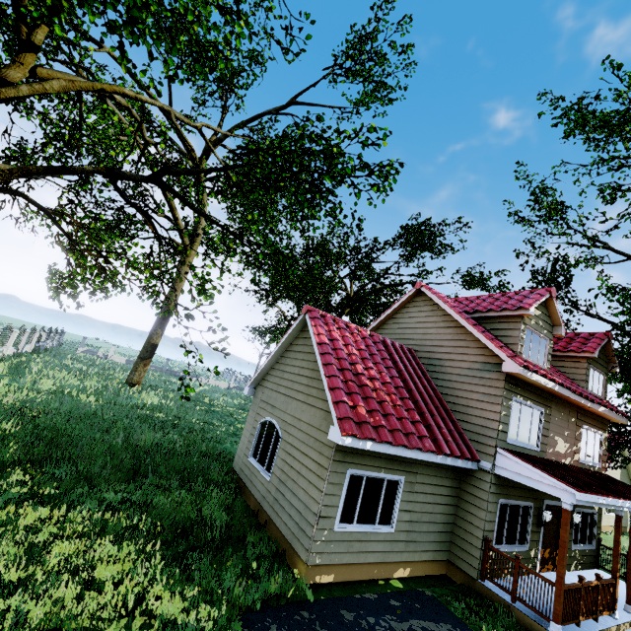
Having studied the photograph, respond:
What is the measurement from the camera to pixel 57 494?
734cm

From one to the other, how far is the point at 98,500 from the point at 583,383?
54.7ft

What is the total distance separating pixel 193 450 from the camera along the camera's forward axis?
1319 centimetres

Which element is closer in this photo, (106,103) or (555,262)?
(555,262)

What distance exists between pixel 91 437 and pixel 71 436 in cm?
61

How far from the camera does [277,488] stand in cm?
904

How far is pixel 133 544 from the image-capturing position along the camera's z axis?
245 inches

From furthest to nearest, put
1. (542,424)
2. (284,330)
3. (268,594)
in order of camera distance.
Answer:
1. (284,330)
2. (542,424)
3. (268,594)

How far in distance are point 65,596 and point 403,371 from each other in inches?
376

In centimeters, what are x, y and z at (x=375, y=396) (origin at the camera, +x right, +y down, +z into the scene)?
(169, 230, 893)

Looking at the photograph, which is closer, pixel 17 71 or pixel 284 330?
pixel 17 71

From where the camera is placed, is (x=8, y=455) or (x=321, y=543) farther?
(x=8, y=455)

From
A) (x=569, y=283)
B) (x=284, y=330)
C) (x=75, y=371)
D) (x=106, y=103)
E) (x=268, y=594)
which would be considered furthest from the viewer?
(x=284, y=330)

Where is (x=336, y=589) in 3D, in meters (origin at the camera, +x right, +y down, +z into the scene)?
(0.50, 6.45, 7.44)

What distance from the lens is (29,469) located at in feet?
26.7

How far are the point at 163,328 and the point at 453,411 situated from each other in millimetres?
21475

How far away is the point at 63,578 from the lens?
5086mm

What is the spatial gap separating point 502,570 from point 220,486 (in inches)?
326

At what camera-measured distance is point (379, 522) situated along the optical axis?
816 cm

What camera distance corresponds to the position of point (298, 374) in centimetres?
1034

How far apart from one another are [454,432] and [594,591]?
480 cm

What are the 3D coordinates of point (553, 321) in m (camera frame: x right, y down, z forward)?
(8.51, 0.23, 11.27)

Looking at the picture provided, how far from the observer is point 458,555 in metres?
9.11
